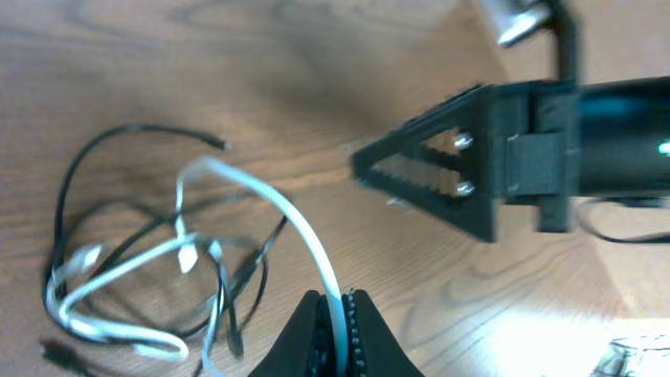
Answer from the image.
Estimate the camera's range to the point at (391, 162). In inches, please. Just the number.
6.8
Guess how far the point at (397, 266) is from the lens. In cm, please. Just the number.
44.5
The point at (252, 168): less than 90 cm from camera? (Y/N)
Y
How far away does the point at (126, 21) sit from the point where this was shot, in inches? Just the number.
14.3
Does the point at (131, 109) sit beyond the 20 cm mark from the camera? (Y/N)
Y
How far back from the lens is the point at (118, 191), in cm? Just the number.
30.9
